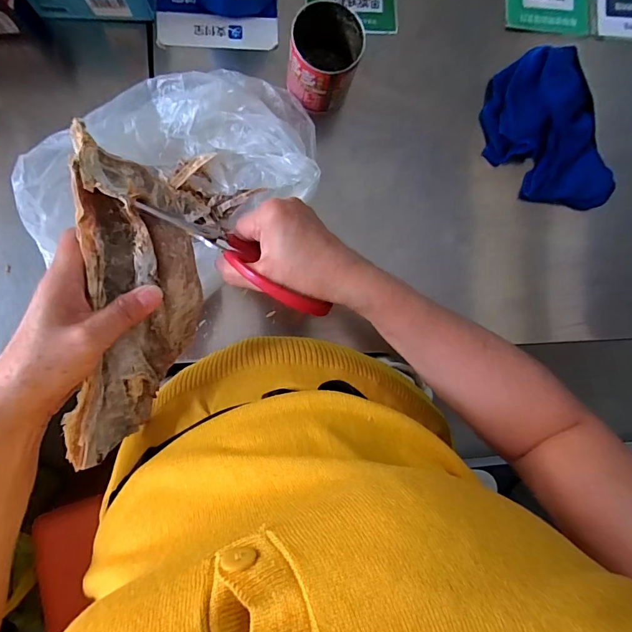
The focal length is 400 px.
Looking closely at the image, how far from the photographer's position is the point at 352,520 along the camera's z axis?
0.152 m

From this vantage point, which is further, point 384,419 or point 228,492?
point 384,419

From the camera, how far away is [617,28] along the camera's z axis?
47.3 cm

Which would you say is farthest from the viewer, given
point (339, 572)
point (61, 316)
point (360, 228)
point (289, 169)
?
point (360, 228)

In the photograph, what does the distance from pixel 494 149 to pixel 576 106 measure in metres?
0.093

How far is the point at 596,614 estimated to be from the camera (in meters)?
0.136

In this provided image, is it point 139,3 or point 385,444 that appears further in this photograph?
point 139,3

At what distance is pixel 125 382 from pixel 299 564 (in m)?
0.199

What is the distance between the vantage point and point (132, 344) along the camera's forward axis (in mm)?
285

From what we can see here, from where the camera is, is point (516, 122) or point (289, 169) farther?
point (516, 122)

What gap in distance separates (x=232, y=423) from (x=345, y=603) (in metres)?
0.144

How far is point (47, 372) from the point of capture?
23.6cm

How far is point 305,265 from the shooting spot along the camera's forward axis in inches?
10.87

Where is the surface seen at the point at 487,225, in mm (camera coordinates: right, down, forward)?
(851, -450, 2004)

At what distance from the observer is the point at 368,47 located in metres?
0.426

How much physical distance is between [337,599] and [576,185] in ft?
1.576

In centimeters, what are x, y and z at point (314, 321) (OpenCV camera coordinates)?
(-0.3, 0.7, 52.3)

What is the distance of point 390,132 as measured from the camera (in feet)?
1.414

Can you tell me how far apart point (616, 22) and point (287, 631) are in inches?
26.63

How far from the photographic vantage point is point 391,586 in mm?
133

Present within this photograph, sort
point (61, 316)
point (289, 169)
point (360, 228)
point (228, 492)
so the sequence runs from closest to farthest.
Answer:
point (228, 492)
point (61, 316)
point (289, 169)
point (360, 228)

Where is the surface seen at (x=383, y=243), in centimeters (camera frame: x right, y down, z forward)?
(6.9, -7.6, 41.6)

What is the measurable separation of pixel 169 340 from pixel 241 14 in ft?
1.090
